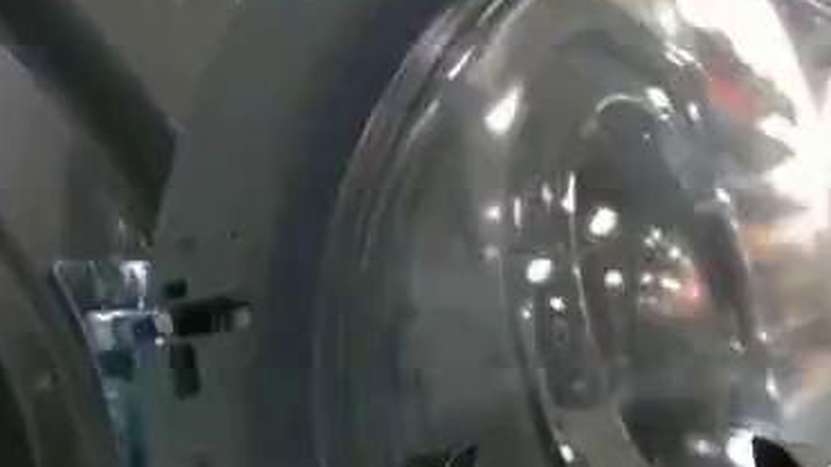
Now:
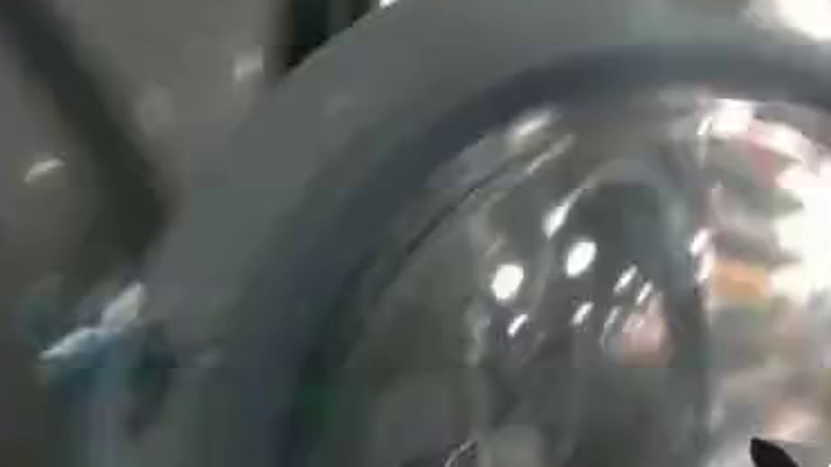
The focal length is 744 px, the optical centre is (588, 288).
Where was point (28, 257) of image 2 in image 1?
[36, 235]
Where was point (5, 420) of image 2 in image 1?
[47, 417]
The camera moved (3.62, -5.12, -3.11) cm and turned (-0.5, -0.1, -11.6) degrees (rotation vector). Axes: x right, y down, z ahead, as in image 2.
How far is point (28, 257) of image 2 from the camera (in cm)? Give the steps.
Same point in image 1: (36, 235)
Lens distortion: small
Corrected for the turn = (36, 235) rotated by (0.5, 0.1, 11.6) degrees = (60, 119)
Parallax in y = 119 - 257 = -138 px
Pixels from centre = 119 - 288 = -169 px
Depth = (focal length * move down - pixels from centre * move ahead) / parallax = (744 * (-5.12) - (-169) * (-3.11)) / (-138) = (-3809.28 - 525.59) / (-138) = -4334.87 / (-138) = 31.4 cm
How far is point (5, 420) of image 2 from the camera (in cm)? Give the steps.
Same point in image 1: (47, 417)
Lens distortion: small
Corrected for the turn = (47, 417) rotated by (0.5, 0.1, 11.6) degrees = (35, 299)
Parallax in y = 299 - 420 = -121 px
Pixels from centre = 299 - 288 = 11 px
Depth = (focal length * move down - pixels from centre * move ahead) / parallax = (744 * (-5.12) - 11 * (-3.11)) / (-121) = (-3809.28 - (-34.21)) / (-121) = -3775.07 / (-121) = 31.2 cm
